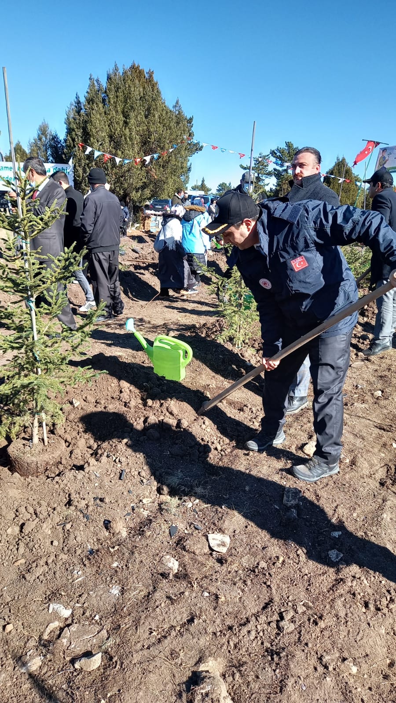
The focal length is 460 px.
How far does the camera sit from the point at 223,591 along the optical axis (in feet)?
7.53

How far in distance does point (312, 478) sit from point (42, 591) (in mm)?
1760

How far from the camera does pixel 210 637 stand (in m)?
2.05

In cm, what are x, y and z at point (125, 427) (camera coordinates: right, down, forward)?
(-57, 60, 359)

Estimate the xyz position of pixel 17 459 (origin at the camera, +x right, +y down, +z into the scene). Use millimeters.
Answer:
(-1188, 710, 3020)

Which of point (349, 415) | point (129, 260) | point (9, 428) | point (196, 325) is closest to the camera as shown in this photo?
point (9, 428)

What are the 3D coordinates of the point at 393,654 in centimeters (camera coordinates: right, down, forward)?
(85, 132, 200)

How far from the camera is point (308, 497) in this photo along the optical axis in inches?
116

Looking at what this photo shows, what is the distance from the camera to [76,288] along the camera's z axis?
8539 millimetres

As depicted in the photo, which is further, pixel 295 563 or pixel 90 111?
pixel 90 111

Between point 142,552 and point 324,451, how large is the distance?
1.32 m

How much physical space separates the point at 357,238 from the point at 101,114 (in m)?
22.4

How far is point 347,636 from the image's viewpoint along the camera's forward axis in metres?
2.06

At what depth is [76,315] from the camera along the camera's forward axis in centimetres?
681

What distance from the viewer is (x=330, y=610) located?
2.19m

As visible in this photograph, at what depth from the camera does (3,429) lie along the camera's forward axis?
9.55ft

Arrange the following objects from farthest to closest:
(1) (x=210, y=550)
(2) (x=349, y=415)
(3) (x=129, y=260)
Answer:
1. (3) (x=129, y=260)
2. (2) (x=349, y=415)
3. (1) (x=210, y=550)

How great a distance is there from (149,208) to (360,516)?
72.8 ft

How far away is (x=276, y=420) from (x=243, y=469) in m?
0.46

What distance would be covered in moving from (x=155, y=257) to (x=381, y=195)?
7839mm

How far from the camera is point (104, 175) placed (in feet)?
20.2

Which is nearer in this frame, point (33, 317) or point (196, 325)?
point (33, 317)
